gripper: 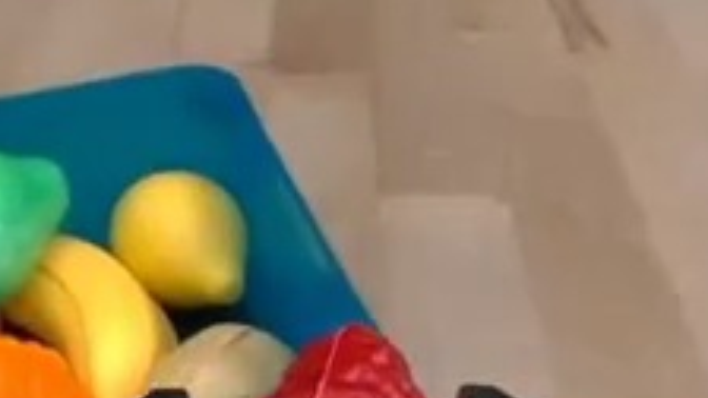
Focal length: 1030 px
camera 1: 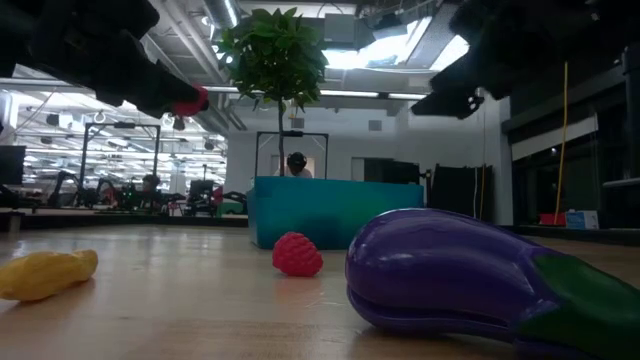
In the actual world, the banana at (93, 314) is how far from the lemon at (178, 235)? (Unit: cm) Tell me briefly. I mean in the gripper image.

About 3.7 cm.

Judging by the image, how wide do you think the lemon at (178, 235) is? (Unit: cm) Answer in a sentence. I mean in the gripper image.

My estimate is 4.1 cm.

